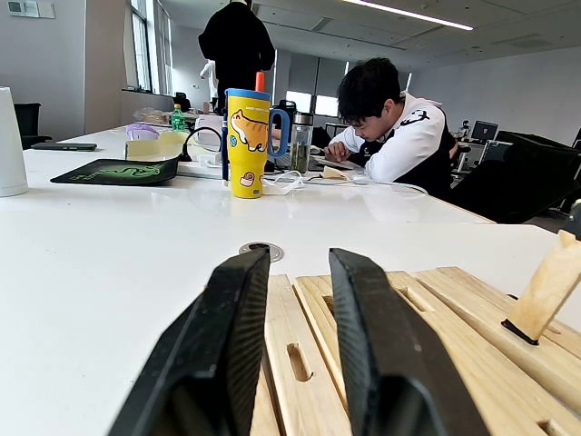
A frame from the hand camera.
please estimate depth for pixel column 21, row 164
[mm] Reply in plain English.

Estimated at 476 mm.

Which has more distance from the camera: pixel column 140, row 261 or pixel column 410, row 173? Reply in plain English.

It's pixel column 410, row 173.

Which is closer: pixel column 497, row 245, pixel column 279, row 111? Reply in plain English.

That would be pixel column 497, row 245.

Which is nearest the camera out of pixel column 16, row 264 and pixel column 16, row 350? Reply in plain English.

Pixel column 16, row 350 is closer.

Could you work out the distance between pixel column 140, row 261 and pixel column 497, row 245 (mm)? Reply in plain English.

It's about 557 mm.

